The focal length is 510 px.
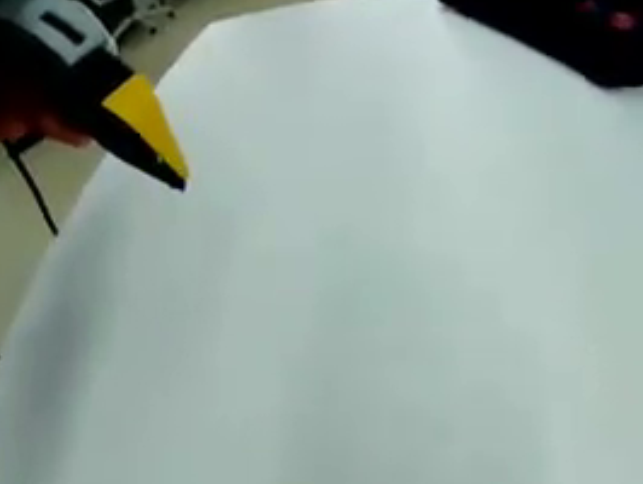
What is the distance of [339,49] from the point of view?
40.9cm

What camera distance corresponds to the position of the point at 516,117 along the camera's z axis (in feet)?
0.956

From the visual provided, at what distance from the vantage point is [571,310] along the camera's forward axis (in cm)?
18.7

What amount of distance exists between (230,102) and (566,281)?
27.7 centimetres

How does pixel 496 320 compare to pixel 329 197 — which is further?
pixel 329 197

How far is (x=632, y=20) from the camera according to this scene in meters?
0.284

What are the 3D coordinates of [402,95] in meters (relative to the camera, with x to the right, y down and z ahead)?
(0.050, -0.100, 0.331)

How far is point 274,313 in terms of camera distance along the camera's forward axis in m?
0.220

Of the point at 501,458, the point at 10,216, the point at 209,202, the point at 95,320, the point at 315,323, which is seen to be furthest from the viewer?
the point at 10,216

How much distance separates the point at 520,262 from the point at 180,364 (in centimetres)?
15.5

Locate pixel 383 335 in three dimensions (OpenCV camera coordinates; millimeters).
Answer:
(24, 37, 199)

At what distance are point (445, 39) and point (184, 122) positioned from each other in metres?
0.212

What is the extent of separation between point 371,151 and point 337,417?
16.3cm

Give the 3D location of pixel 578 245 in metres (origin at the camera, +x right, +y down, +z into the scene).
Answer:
(0.115, -0.003, 0.211)

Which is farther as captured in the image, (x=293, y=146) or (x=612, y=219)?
(x=293, y=146)

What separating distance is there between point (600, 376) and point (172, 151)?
0.586ft

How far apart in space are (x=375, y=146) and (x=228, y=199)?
88mm

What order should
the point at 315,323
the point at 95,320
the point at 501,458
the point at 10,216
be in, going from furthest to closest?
the point at 10,216 > the point at 95,320 > the point at 315,323 > the point at 501,458

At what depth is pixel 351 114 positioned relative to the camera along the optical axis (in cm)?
32.4

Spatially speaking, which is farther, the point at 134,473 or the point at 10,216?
the point at 10,216

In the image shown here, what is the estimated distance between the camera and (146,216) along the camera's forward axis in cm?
29.9

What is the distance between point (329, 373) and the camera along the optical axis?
0.629 feet

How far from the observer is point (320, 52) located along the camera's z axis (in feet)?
1.356
